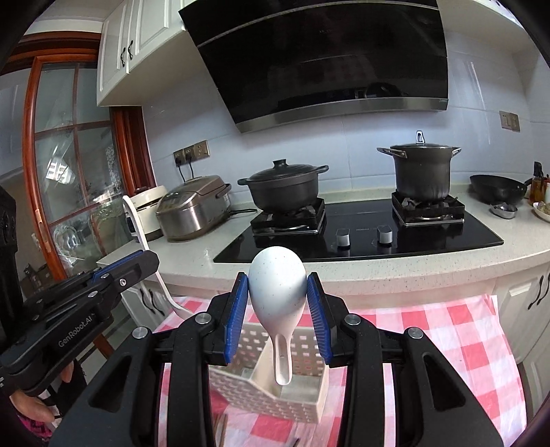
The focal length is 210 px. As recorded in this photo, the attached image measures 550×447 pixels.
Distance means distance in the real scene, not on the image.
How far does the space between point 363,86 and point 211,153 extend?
0.80 metres

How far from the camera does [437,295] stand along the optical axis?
0.34m

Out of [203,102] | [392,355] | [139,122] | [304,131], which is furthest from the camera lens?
[139,122]

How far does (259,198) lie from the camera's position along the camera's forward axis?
0.65 metres

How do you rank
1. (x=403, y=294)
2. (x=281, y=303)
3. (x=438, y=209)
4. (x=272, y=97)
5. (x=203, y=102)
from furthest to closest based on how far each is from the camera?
(x=203, y=102) → (x=272, y=97) → (x=438, y=209) → (x=403, y=294) → (x=281, y=303)

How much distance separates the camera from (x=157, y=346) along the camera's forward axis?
0.06 meters

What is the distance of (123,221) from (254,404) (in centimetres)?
149.7

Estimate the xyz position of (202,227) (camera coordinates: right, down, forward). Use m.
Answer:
(-0.288, 0.002, 0.802)

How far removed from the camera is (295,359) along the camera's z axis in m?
0.26

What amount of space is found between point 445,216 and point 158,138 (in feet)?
4.84

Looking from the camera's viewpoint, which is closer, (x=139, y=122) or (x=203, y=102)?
(x=203, y=102)

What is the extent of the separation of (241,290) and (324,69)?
2.530 ft

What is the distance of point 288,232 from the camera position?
62.9 centimetres

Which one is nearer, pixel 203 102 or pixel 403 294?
pixel 403 294

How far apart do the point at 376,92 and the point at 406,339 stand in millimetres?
825

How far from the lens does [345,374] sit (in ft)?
0.90

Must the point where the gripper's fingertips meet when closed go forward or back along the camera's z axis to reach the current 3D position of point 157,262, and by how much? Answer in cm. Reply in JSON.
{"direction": "forward", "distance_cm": 2.1}

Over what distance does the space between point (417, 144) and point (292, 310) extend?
0.59 metres

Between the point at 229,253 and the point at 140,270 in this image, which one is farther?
the point at 229,253

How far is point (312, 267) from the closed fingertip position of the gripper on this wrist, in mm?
333

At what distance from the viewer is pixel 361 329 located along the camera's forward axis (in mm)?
69

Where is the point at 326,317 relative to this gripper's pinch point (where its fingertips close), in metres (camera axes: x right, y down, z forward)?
(0.020, 0.001, -0.048)

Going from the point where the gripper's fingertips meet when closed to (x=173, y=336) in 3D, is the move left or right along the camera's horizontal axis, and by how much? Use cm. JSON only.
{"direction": "left", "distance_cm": 4.1}

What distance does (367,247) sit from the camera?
46.8 centimetres

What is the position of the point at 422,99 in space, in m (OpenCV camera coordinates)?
(0.557, -0.488, 0.554)

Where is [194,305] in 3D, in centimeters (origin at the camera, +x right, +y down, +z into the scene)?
(-23.4, 22.2, 54.5)

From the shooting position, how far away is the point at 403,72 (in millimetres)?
499
